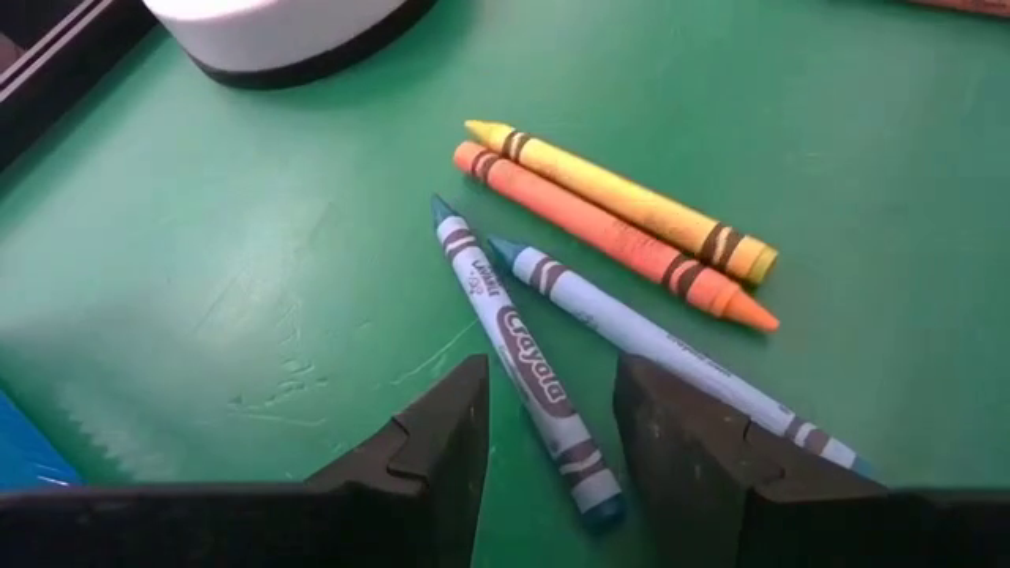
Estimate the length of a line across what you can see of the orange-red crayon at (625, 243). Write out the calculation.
True size: about 9.0 cm
Edge pixels: (457, 151), (776, 327)
Apparent size = sqrt((776 - 457)^2 + (327 - 151)^2) = 364 px
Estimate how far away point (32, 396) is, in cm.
14.5
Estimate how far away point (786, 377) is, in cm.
9.8
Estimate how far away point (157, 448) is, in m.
0.13
